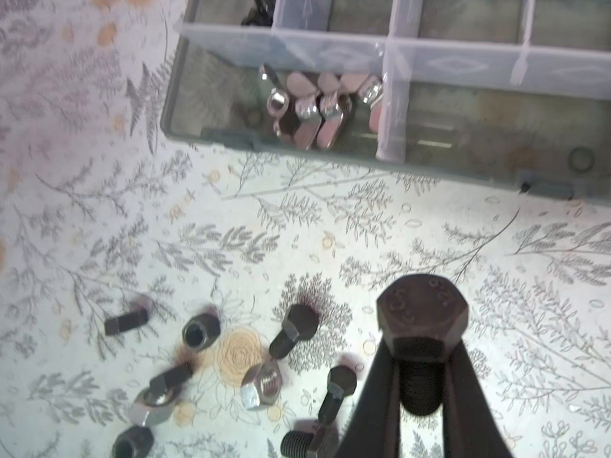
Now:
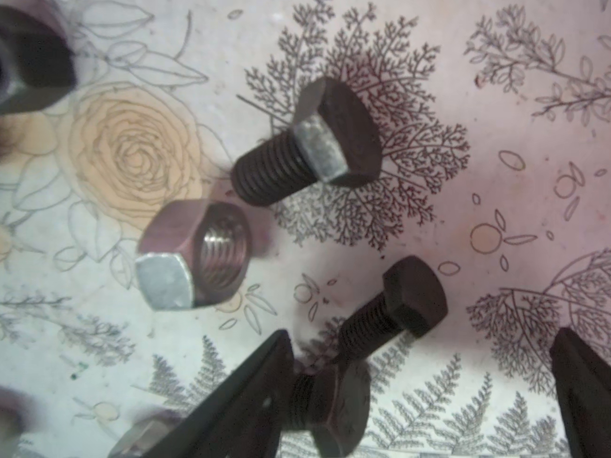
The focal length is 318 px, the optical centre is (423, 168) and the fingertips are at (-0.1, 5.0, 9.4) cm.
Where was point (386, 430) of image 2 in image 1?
out of view
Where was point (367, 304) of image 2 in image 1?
[326, 394]
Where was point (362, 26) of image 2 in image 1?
[305, 280]
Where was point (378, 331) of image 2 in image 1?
[333, 407]
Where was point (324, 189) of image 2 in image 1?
[303, 345]
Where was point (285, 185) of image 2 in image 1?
[286, 349]
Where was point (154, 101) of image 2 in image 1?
[244, 330]
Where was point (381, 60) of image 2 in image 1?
[313, 289]
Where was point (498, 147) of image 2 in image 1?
[361, 306]
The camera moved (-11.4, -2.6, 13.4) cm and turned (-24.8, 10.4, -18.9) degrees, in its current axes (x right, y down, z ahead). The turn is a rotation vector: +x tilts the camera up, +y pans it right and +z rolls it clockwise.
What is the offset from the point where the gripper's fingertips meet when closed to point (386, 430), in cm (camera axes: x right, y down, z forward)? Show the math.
Match in image 1: out of view, so can't triangulate
Depth by eye ≈ 11.1 cm
Right of the camera ≈ -1.3 cm
Down from the camera ≈ 8.6 cm
From the fingertips = (right, down, depth) − fingertips = (-1.3, 8.6, 11.1) − (-0.1, 5.0, 9.4) = (-1.2, 3.6, 1.7) cm
If I closed now, would that point be between the fingertips? no
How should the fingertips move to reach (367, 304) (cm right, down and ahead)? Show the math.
Match in image 1: (326, 394)
Lens distortion: small
Corrected for the turn = (326, 394) rotated by (24.8, -10.4, 18.9) degrees = (238, 193)
Parallax in x = 238 − 367 = -129 px
Pixels from centre = 238 − 423 = -185 px
Depth = (focal length × move right − pixels from centre × move ahead) / parallax = (318 × (-11.4) − (-185) × 13.4) / (-129) = (-3625.2 − (-2479)) / (-129) = -1146.2 / (-129) = 8.9 cm
Right of the camera ≈ -1.6 cm
Down from the camera ≈ 3.6 cm
From the fingertips = (right, down, depth) − fingertips = (-1.6, 3.6, 8.9) − (-0.1, 5.0, 9.4) = (-1.5, -1.4, -0.5) cm
If I closed now, would that point be between the fingertips? maybe
